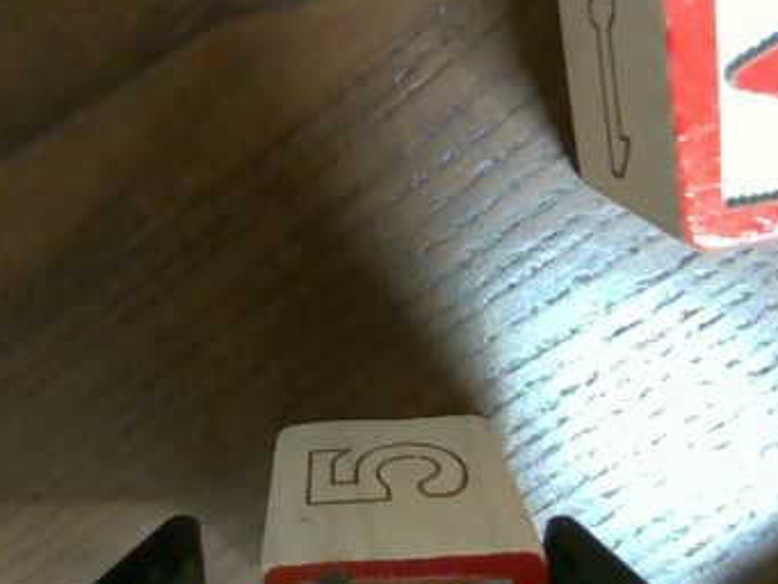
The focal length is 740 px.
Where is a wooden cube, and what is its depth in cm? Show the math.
Position in the image: (404, 550)
Endpoints: (263, 562), (544, 562)
Size in pixels = 544 − 263 = 281 px
Actual size ≈ 2.9 cm
Depth = focal length × actual size / size in pixels = 740 × 2.9 / 281 = 7.6 cm
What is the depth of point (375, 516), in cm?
8.4
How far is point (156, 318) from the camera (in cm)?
9.8
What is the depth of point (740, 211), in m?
0.066
